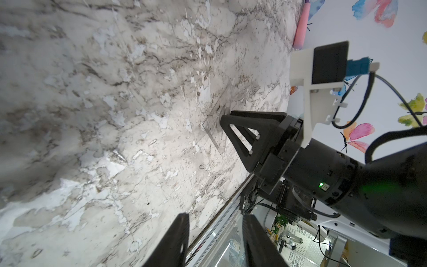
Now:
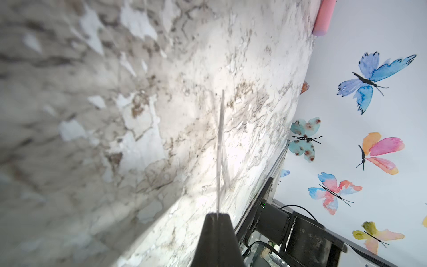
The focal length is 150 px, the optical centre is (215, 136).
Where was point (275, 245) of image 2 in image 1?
[273, 204]
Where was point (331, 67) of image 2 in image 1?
hidden
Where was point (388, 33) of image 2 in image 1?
[350, 44]
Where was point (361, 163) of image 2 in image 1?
[344, 147]
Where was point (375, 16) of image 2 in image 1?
[340, 33]
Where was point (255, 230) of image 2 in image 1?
[258, 194]
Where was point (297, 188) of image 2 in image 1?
hidden
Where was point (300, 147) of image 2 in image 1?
hidden
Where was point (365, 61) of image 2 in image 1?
hidden
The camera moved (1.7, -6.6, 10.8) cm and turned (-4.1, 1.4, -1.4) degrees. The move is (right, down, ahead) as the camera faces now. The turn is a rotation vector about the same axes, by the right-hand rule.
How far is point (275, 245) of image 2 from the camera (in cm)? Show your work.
Match in image 1: (273, 204)
Lens distortion: small, but non-square pixels can throw off triangulation
Depth ≈ 29.5 cm
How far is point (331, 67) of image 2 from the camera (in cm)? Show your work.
Match in image 1: hidden, so can't triangulate
Depth ≈ 42.4 cm
